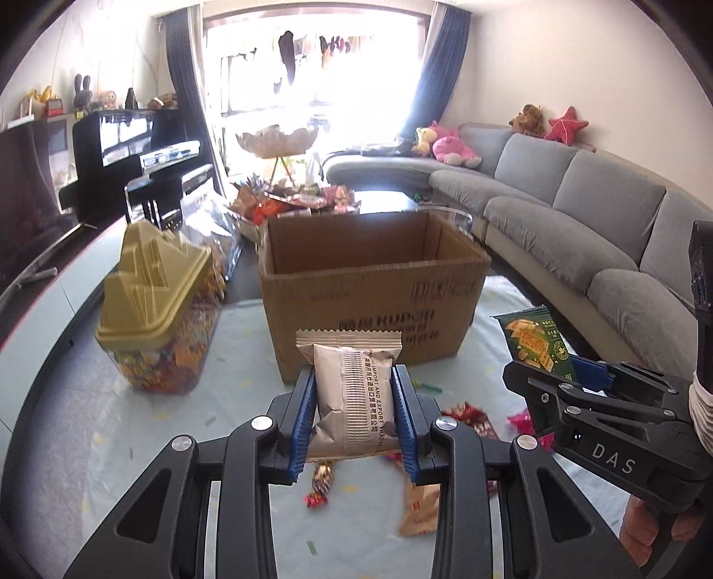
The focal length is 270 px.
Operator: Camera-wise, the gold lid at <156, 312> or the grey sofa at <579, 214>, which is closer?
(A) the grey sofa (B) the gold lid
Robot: (B) the gold lid
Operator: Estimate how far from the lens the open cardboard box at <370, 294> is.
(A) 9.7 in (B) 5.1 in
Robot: (A) 9.7 in
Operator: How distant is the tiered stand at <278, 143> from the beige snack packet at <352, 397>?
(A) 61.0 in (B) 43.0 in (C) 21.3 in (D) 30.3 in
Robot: (C) 21.3 in
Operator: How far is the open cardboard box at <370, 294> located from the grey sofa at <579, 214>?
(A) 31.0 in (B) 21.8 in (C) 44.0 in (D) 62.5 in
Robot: (D) 62.5 in
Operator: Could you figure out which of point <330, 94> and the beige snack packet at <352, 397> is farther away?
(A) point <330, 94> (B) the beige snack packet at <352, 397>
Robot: (A) point <330, 94>
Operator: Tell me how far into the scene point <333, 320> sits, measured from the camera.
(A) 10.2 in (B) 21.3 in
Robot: (A) 10.2 in
